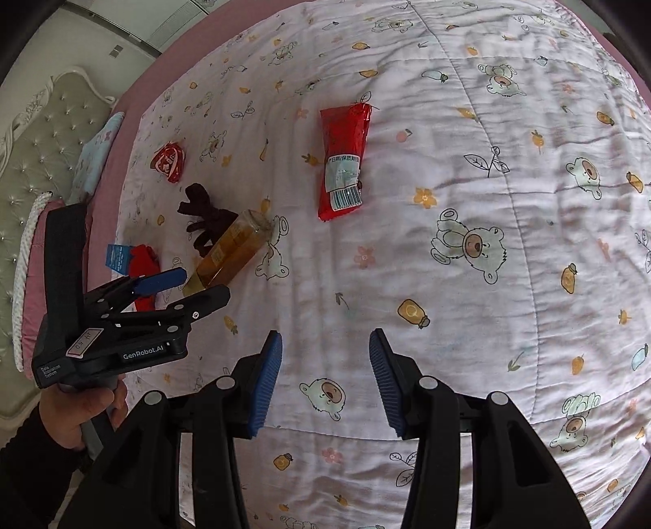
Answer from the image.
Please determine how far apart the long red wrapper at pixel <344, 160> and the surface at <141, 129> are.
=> The distance is about 65.8 cm.
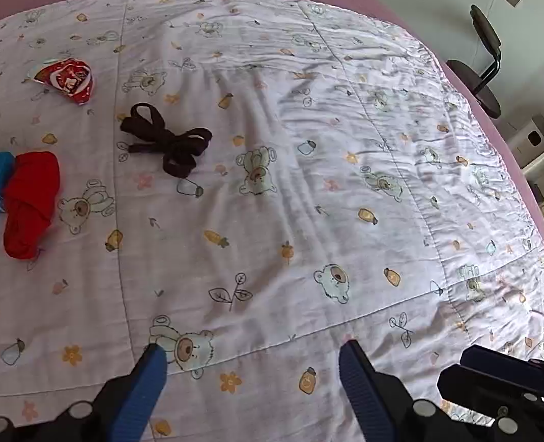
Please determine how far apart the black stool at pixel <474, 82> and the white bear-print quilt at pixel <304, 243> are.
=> The distance is about 151.6 cm.
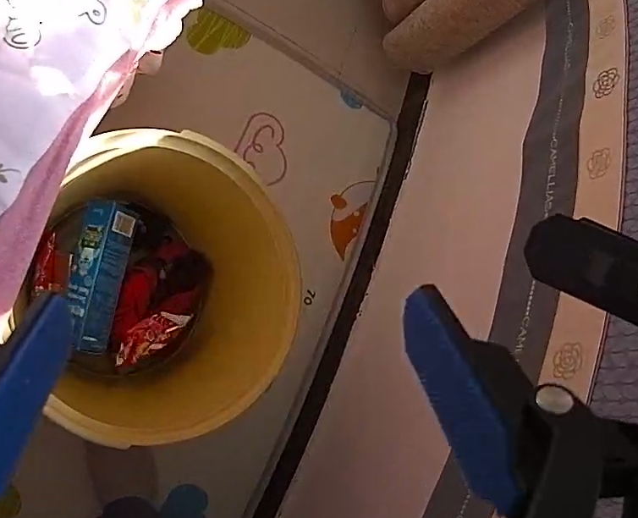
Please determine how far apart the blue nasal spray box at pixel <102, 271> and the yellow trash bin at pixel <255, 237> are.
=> The distance is about 18.5 cm.
